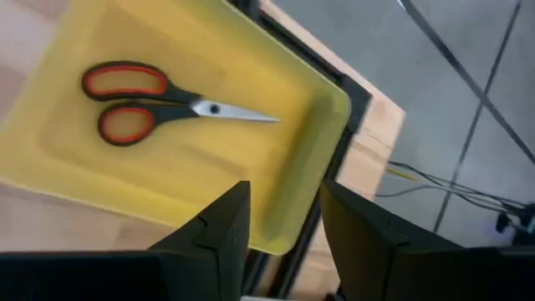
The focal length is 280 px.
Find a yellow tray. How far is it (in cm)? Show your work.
Location: (167, 181)
Edges: (35, 71), (334, 150)
Apparent size = √((334 − 35)² + (150 − 71)²) = 309 px
Physical size ≈ 28.4 cm
Distance from the camera = focal length × physical size ÷ apparent size = 280 × 28.4 ÷ 309 = 25.7 cm
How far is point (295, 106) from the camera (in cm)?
33.8
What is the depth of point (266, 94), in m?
0.32
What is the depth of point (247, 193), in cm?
9.5
